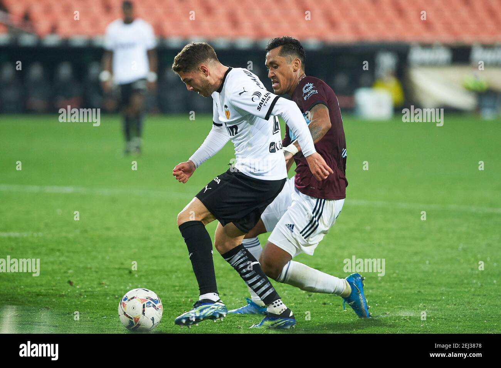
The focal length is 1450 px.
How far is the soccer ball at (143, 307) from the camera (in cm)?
831.2
